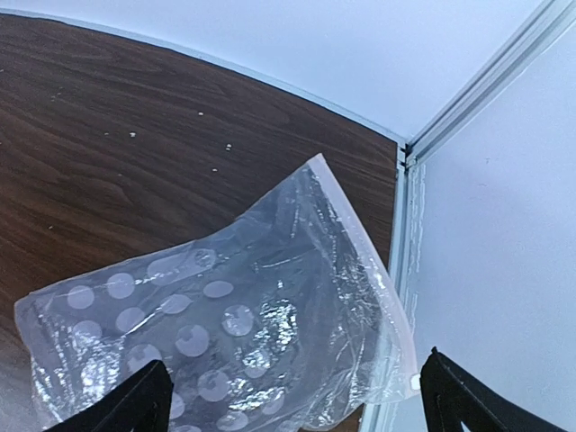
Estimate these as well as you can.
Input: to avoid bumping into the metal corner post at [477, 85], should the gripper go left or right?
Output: left
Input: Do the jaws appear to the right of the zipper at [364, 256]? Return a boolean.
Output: False
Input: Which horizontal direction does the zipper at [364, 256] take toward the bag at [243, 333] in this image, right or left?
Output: left
